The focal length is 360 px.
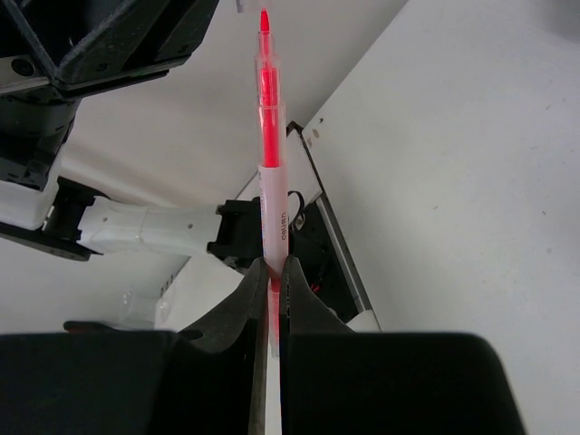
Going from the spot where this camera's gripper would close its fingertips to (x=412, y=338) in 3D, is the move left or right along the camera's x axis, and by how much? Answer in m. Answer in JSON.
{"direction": "right", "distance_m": 0.016}

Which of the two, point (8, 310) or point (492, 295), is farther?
point (8, 310)

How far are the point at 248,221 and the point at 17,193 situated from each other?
0.223 metres

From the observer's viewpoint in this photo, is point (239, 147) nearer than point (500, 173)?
No

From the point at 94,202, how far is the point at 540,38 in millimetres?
523

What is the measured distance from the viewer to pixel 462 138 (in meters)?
0.368

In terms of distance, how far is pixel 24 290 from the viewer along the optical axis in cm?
86.8

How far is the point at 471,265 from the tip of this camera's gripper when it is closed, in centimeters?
23.2

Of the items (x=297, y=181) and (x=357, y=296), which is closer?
(x=357, y=296)

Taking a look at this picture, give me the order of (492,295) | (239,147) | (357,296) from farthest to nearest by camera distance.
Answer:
1. (239,147)
2. (357,296)
3. (492,295)

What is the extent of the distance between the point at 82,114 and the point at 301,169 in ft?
1.251

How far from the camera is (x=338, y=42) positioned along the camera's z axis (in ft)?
1.938

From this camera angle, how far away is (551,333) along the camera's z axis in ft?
0.821

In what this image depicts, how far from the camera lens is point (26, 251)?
0.786 metres

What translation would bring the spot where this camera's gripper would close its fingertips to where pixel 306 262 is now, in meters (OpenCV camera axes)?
(0.024, 0.032, 0.288)

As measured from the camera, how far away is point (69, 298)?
0.924m

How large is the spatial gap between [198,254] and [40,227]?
0.198 metres

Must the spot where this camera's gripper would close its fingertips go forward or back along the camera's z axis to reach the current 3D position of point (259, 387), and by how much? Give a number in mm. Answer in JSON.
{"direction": "back", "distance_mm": 77}

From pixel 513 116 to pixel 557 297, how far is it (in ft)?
0.563

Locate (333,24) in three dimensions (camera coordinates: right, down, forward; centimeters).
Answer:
(6.6, -31.3, 57.1)

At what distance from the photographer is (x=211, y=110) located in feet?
2.080

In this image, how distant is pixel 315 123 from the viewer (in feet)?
2.039

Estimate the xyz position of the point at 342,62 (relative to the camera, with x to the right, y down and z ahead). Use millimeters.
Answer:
(87, -272, 614)

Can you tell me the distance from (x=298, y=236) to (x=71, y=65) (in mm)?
343

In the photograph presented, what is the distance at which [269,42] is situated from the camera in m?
0.107

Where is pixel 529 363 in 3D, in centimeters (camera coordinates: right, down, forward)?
(17.1, 10.3, 25.4)

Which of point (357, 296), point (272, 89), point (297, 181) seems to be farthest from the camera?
point (297, 181)
